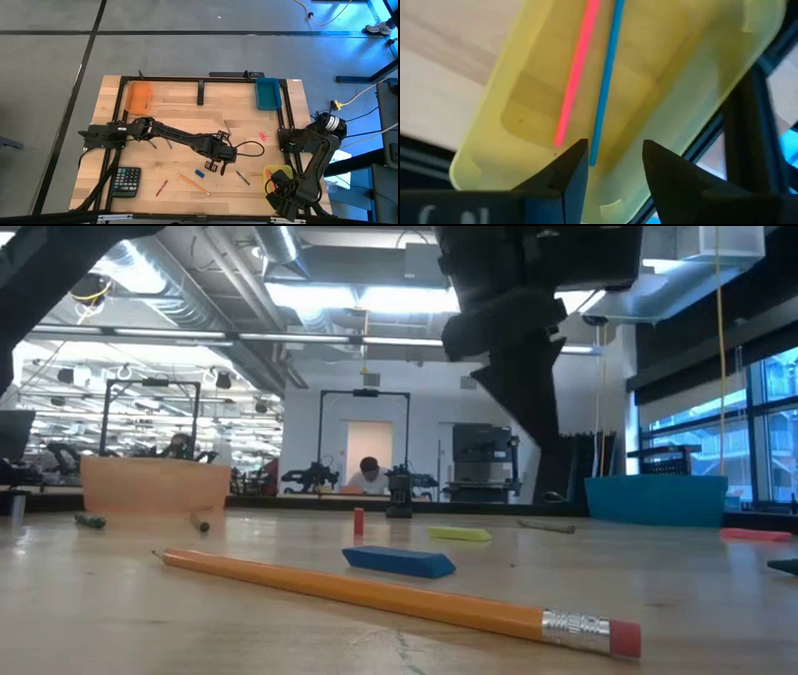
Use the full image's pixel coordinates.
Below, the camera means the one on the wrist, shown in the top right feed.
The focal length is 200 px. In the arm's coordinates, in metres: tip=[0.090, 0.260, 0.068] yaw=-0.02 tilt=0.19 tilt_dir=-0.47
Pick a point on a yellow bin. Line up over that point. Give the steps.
Yellow bin: pixel (512, 118)
Going straight down, the gripper lands at: (595, 93)
Gap right in the image ≈ -0.074 m
Gap up in the image ≈ -0.018 m
Image right, in the arm's axes = (cos(yaw), sin(yaw)) = (cos(-0.02), sin(-0.02)) = (1.000, -0.020)
Image up, in the arm's axes = (-sin(yaw), cos(yaw)) = (0.020, 1.000)
Move = gap right · image right + gap up · image up = -0.074 · (1.000, -0.020) + (-0.018) · (0.020, 1.000) = (-0.074, -0.017) m
New position = tip + move = (0.090, 0.260) + (-0.074, -0.017) = (0.016, 0.243) m
Length of the move = √((-0.074)² + (-0.017)²) = 0.076 m
Lined up before moving (within 0.02 m)? 0.076 ≥ 0.02, so no
